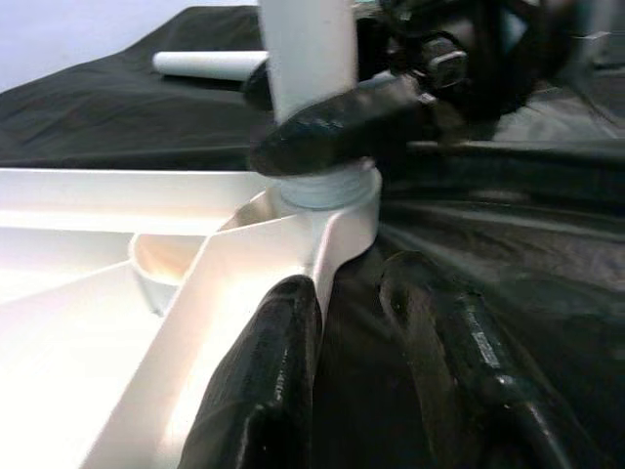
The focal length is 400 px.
- Compared with pixel (385, 66), is pixel (187, 121) farther from the camera? Answer yes or no.
- yes
- Estimate the distance between the camera and pixel (369, 180).
- ~18.1 cm
- What's the distance to pixel (473, 251) from the camera position?
- ~20.2 cm
- What distance separates pixel (365, 169) from the camera?
- ~17.5 cm
- Calculate the distance from pixel (473, 251) to pixel (369, 180).
- ~6.8 cm
- What is the distance between the camera and pixel (498, 253)?
- ~19.9 cm
- Is the separation between pixel (463, 235) and the camera under 28 cm? Answer yes or no.
- yes
